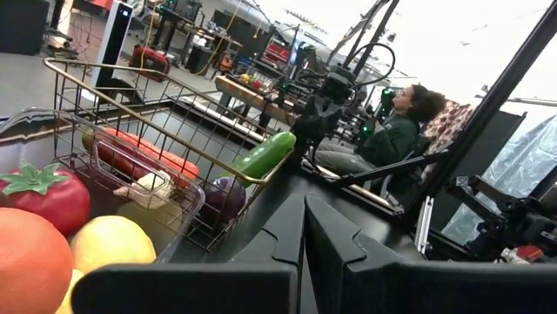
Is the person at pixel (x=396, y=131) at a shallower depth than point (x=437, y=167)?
no
